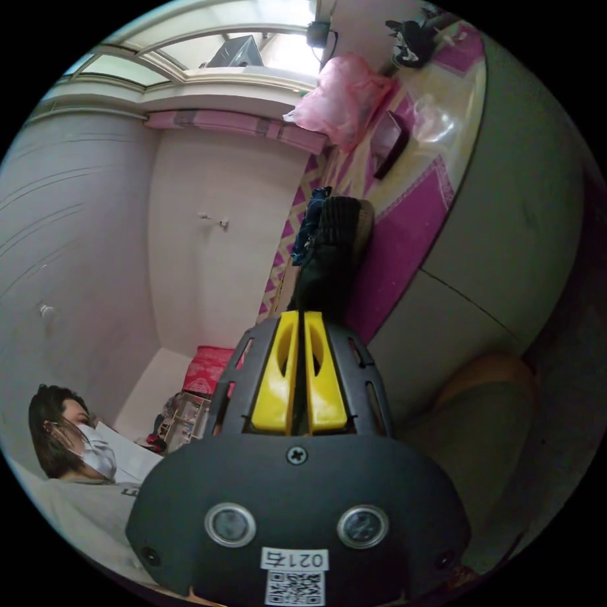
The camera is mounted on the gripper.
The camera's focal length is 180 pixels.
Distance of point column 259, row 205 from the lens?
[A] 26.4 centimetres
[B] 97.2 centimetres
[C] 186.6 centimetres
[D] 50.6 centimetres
C
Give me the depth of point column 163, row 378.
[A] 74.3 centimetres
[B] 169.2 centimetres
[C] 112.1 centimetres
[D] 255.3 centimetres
D
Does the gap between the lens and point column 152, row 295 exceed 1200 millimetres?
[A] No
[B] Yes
B
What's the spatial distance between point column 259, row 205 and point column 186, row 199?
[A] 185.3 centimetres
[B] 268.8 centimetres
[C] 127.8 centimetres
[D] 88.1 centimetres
D
